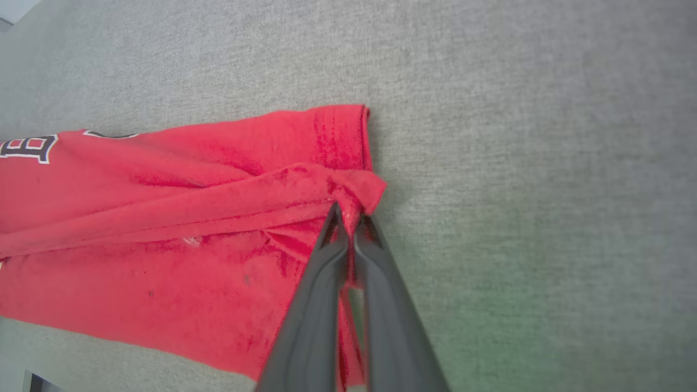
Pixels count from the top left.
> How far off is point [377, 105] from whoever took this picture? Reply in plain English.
That's 120 mm.
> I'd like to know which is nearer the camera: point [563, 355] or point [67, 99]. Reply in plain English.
Going with point [563, 355].
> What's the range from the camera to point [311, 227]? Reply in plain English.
Approximately 118 mm.
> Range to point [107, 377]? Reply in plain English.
171 mm, roughly.
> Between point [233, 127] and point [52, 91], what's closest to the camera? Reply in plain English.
Point [233, 127] is closer to the camera.
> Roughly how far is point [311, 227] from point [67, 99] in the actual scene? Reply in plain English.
It comes to 266 mm.
